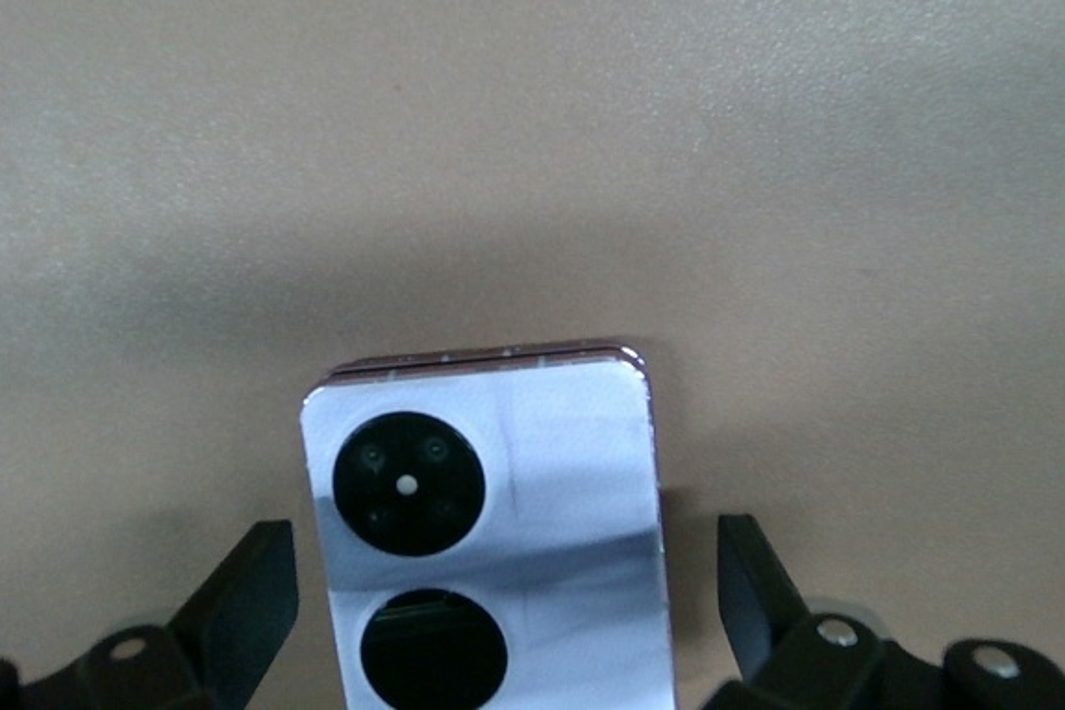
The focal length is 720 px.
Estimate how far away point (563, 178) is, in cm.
15.5
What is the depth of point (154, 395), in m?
0.164
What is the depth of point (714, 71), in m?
0.151
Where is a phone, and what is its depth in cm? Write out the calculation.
Position in the image: (486, 479)
Opposite edges: (323, 550), (659, 522)
Apparent size = sqrt((659 - 323)^2 + (550 - 522)^2) = 337 px
Real size: about 7.1 cm
Distance from the camera = focal length * real size / apparent size = 720 * 7.1 / 337 = 15.2 cm
